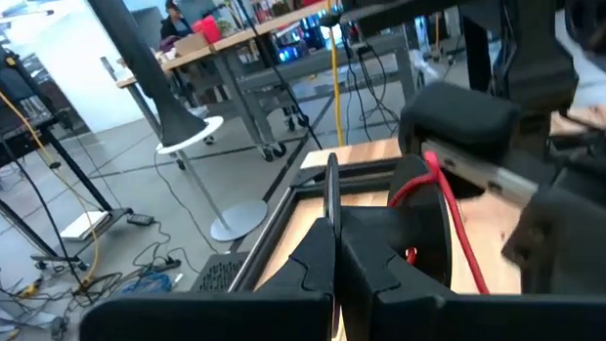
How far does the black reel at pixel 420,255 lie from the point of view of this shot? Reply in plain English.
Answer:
The black reel at pixel 420,255 sits about 12 cm away.
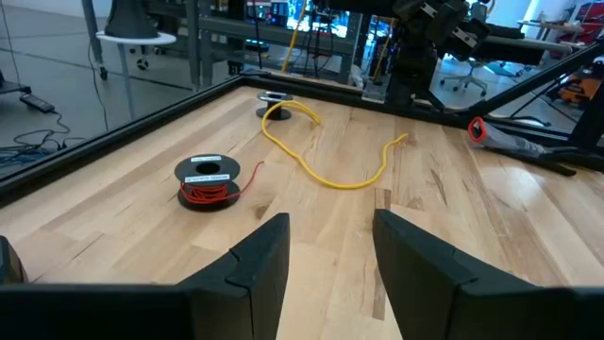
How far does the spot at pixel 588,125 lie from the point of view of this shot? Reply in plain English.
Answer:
The spot at pixel 588,125 sits about 57 cm away.
